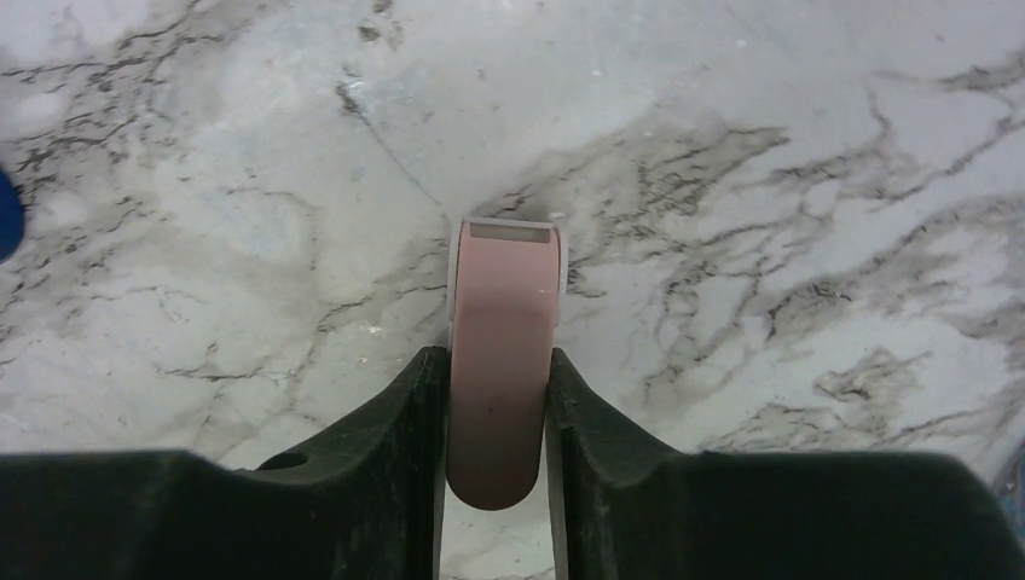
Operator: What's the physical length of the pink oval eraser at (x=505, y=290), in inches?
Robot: 2.8
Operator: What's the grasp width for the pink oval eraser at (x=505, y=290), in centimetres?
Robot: 2.3
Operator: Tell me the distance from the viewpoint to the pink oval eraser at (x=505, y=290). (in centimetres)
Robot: 11.8
